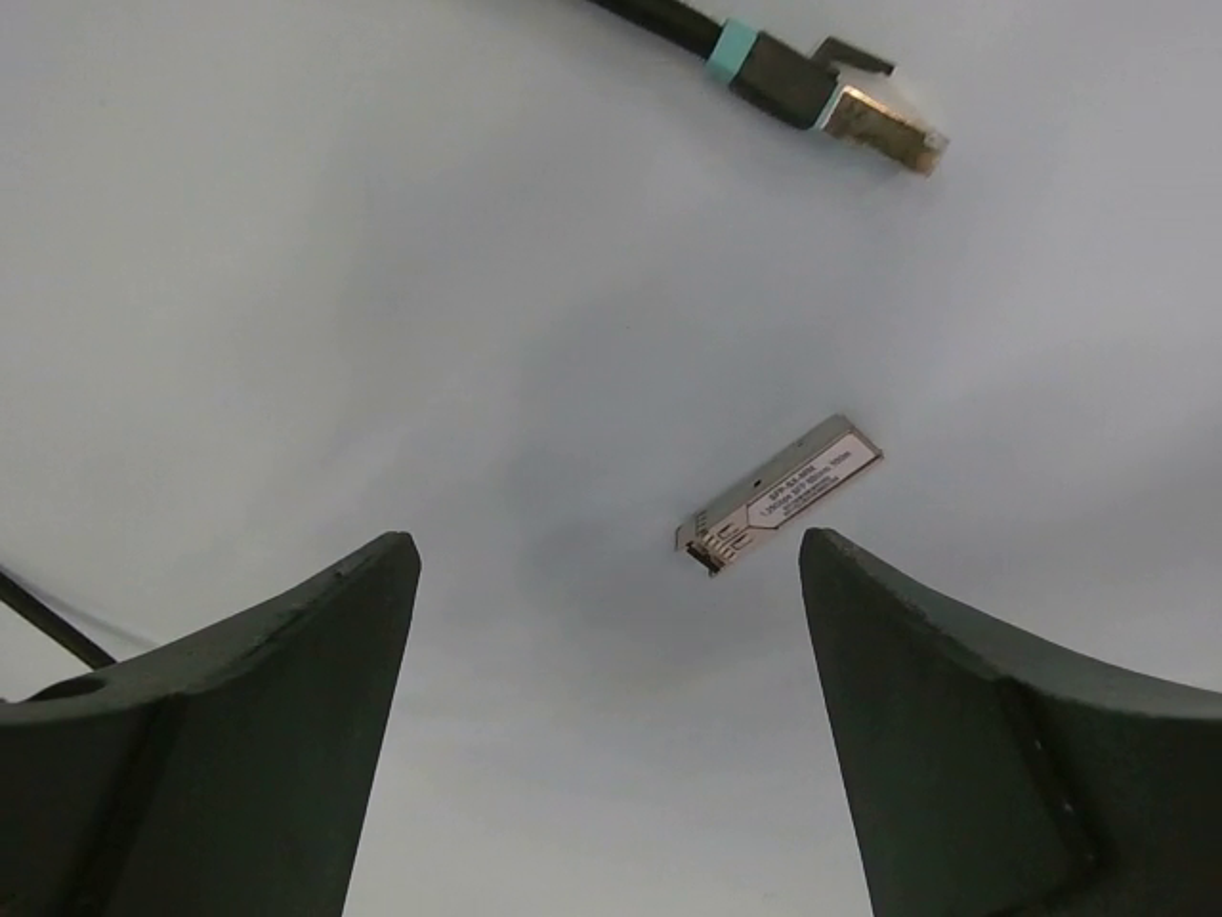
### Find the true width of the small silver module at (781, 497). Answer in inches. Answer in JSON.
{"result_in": 0.6}

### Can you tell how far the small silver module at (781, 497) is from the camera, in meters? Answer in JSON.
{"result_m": 0.187}

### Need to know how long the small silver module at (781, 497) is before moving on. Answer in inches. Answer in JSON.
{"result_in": 2.2}

